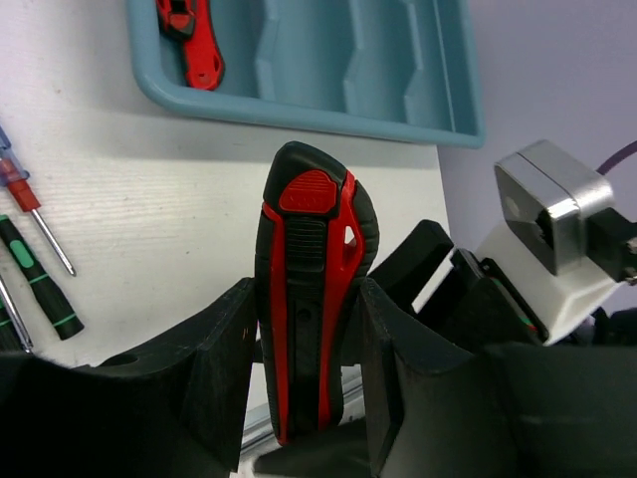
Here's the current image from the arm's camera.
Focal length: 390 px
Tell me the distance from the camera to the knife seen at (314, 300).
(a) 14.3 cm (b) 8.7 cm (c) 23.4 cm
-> (a)
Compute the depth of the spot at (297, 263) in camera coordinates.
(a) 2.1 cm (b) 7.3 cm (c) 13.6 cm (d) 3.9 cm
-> (c)
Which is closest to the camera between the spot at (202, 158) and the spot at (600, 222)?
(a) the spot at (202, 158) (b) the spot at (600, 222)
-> (b)
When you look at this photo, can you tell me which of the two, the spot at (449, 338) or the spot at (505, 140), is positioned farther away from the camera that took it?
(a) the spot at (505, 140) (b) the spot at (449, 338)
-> (a)
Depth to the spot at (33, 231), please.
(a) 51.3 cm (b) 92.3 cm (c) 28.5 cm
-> (c)
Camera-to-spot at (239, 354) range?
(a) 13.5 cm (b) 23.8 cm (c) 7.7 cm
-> (c)
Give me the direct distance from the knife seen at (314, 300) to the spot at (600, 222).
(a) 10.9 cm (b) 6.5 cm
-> (a)
